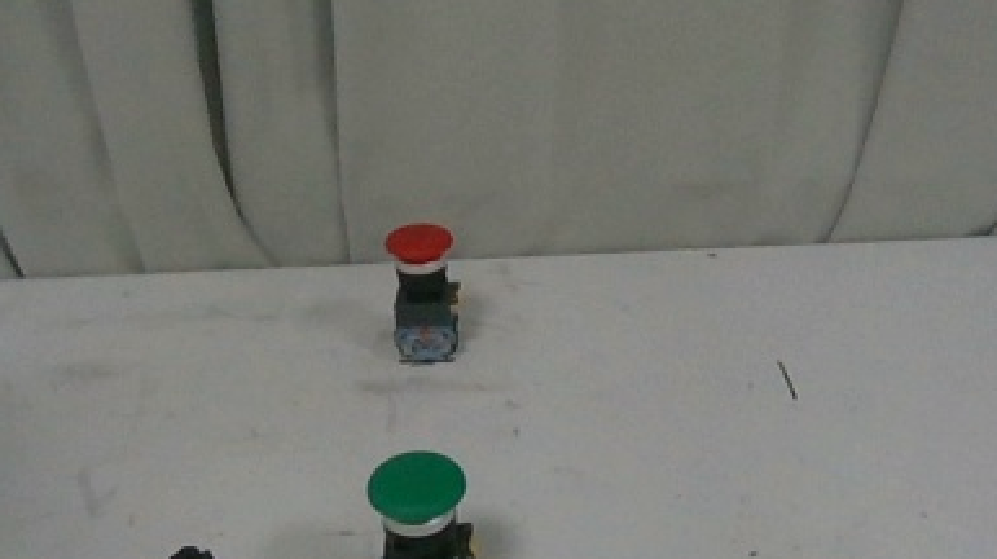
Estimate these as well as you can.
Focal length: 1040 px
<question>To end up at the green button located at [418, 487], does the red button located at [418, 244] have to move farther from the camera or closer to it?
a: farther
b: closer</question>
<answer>b</answer>
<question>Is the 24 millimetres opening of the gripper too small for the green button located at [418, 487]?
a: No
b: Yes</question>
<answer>b</answer>
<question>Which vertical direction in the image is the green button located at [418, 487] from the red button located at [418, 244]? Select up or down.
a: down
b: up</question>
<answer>a</answer>
